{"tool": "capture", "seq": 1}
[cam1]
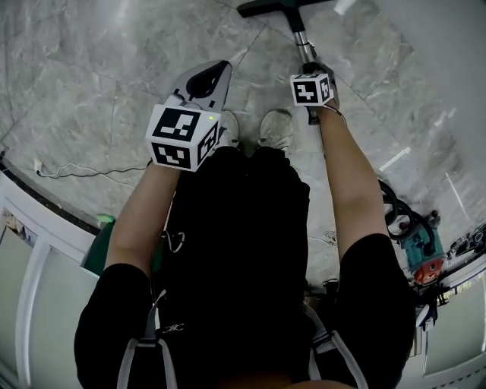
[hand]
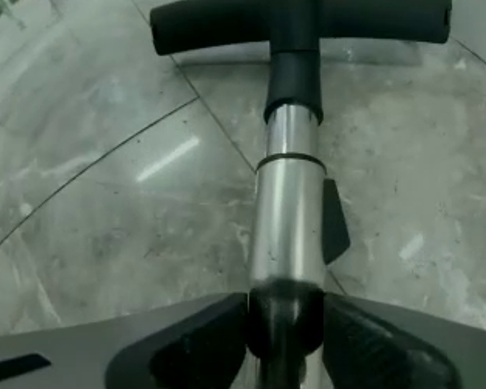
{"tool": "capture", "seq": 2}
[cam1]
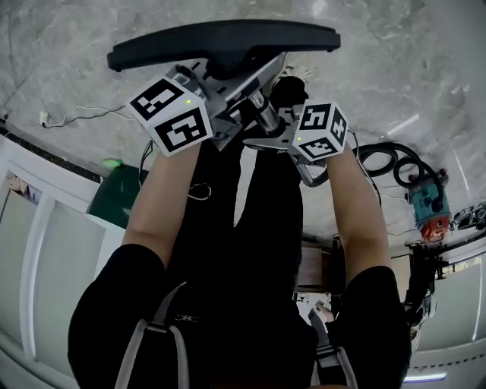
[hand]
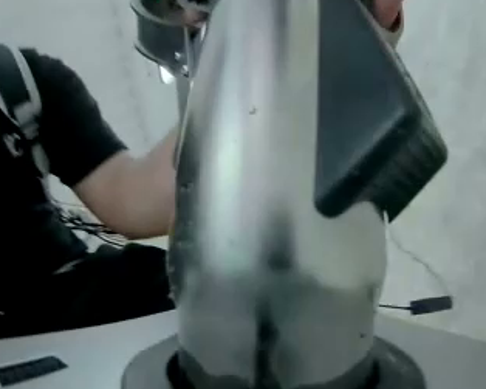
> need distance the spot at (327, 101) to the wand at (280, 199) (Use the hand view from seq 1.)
~109 mm
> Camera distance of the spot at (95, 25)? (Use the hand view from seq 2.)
~2015 mm
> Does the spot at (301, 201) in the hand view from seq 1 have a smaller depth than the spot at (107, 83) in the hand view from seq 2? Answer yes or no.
yes
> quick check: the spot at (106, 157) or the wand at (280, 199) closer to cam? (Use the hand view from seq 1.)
the wand at (280, 199)
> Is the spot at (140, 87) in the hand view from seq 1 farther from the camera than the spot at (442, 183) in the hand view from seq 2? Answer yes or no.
no
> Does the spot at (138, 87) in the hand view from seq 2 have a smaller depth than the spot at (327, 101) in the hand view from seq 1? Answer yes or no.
no
